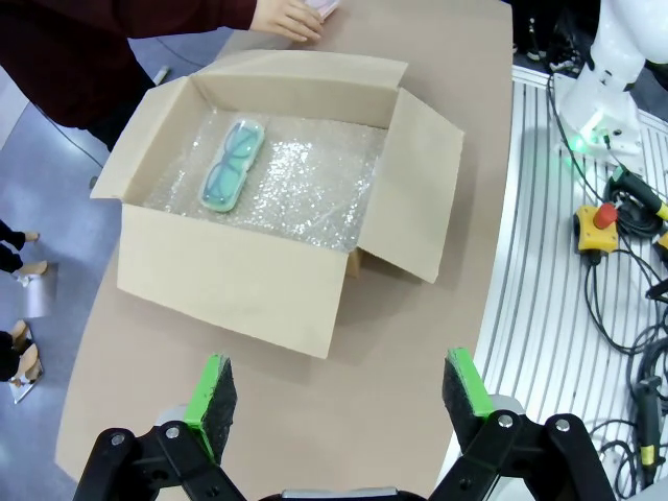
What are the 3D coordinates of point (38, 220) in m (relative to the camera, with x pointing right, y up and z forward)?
(-1.807, 0.289, 1.720)

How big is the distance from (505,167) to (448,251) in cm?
17.7

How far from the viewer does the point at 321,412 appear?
1.538 feet

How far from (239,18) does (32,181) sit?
2.236m

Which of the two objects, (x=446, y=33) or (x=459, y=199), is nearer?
(x=459, y=199)

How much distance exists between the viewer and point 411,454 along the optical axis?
0.439 m

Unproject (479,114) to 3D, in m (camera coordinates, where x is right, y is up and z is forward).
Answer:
(0.237, 0.265, 0.579)

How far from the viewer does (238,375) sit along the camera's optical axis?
49.6 centimetres

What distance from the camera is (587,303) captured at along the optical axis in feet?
1.989

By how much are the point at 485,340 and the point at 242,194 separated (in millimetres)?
473

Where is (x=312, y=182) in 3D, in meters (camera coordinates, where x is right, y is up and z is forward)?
(-0.044, 0.133, 0.563)

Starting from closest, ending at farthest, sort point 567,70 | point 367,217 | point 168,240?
1. point 367,217
2. point 168,240
3. point 567,70

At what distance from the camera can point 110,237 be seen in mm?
1600

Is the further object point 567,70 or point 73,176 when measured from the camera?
point 73,176

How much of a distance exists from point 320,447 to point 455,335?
23.1 centimetres

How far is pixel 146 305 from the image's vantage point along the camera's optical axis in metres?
0.545

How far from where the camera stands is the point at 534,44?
1536 mm

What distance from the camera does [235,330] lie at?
1.525ft

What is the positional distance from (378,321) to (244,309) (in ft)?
0.576

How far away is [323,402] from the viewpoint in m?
0.473

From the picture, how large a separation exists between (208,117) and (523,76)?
0.738m

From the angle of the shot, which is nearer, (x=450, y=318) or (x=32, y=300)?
(x=450, y=318)

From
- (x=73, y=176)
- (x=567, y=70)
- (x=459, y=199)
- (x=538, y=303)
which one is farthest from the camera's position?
(x=73, y=176)
